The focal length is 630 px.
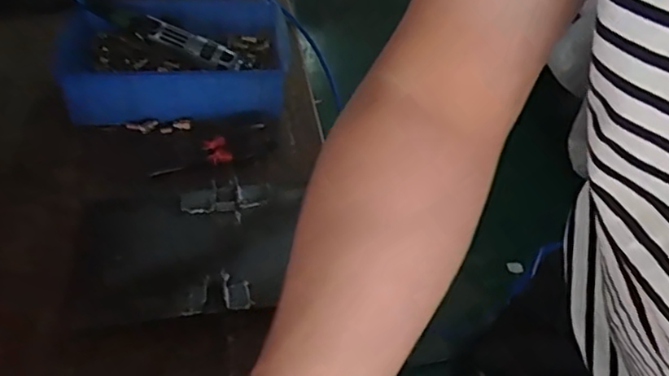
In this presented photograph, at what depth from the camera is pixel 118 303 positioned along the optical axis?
0.611 m

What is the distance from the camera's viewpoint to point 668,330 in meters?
0.273

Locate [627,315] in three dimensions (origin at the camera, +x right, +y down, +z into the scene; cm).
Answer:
(15.2, 6.6, 32.2)

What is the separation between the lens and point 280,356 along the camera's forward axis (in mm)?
327

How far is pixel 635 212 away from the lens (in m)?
0.280

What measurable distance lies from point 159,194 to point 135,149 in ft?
0.313

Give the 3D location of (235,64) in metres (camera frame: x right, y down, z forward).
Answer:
(-0.134, -0.167, 0.855)

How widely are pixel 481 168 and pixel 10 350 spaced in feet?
1.489

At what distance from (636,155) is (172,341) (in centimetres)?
45.9

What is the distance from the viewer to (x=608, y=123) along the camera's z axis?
0.864 feet

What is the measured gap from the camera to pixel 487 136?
0.343m

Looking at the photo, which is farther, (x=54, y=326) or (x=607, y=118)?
(x=54, y=326)

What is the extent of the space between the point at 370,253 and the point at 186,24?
65.8cm

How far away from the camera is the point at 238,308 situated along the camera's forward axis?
0.613m

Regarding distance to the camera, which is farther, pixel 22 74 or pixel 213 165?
pixel 22 74

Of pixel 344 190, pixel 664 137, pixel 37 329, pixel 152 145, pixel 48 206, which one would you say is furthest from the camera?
pixel 152 145

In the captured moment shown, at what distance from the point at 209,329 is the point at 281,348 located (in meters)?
0.293

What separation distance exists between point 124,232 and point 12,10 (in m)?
0.571

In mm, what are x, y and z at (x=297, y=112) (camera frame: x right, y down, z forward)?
(-53, -107, 899)

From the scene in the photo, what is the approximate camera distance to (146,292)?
0.624 meters

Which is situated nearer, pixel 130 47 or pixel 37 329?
pixel 37 329

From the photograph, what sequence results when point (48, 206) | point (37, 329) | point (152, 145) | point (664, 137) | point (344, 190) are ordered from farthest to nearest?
point (152, 145), point (48, 206), point (37, 329), point (344, 190), point (664, 137)

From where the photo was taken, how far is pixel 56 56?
873 mm
